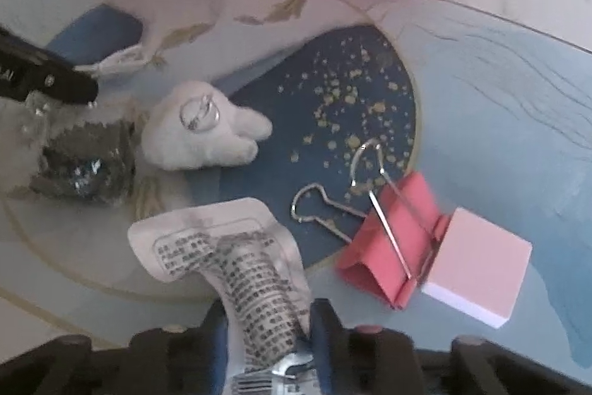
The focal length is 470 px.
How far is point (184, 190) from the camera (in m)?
0.23
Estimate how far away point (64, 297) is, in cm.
19.7
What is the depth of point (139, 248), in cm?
14.7
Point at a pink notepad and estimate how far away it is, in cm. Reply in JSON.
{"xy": [478, 270], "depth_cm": 18.9}
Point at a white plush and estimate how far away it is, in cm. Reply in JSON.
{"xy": [169, 145], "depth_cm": 21.2}
